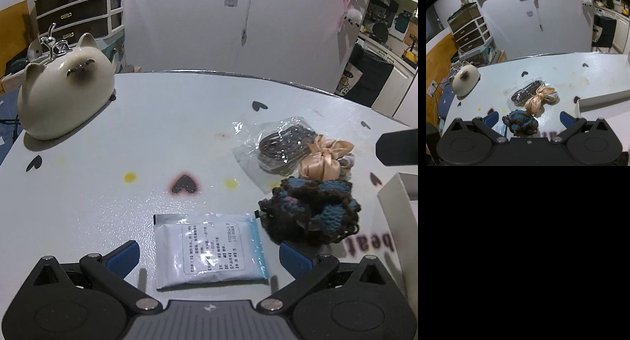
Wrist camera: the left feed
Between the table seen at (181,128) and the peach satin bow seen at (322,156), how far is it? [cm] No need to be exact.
approx. 18 centimetres
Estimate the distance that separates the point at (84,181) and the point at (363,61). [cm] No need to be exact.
approx. 142 centimetres
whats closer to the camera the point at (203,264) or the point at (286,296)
the point at (286,296)
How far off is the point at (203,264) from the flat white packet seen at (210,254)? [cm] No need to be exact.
approx. 1 centimetre
